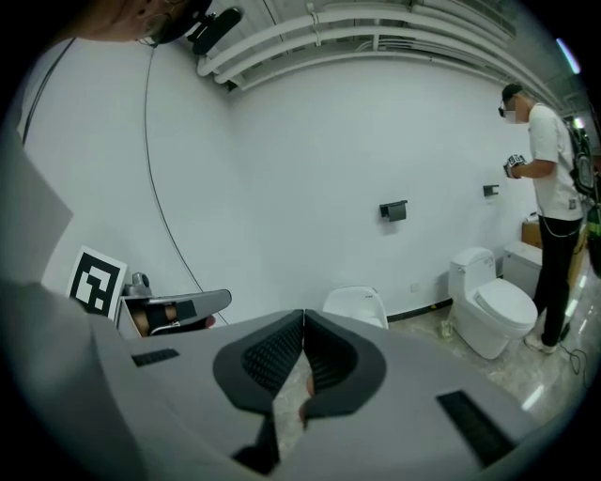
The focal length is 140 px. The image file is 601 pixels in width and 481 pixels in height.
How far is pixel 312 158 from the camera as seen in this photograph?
1.003 metres

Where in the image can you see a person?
(554, 189)

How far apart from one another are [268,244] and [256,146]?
0.877 metres

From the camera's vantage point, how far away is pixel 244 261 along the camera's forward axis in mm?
1000

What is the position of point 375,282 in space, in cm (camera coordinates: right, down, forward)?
(60.5, 34.4, 109.1)

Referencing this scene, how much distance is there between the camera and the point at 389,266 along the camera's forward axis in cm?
103.9

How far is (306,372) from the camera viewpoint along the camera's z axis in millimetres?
894

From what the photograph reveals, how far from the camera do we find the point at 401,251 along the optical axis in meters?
0.994

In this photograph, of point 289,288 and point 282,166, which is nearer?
point 282,166

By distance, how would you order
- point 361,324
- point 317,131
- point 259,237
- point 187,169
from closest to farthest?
point 361,324
point 187,169
point 317,131
point 259,237

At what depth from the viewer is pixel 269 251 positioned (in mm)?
1241

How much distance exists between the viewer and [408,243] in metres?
0.971

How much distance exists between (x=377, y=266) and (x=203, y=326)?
117.1cm

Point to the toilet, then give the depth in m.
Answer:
(354, 304), 0.860 m

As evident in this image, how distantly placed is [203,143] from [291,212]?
834 millimetres

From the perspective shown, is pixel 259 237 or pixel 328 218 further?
pixel 259 237

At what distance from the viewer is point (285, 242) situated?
1193 mm

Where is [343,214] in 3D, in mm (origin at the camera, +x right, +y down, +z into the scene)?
(306, -200, 1043)

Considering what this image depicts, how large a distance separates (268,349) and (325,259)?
1.104 meters
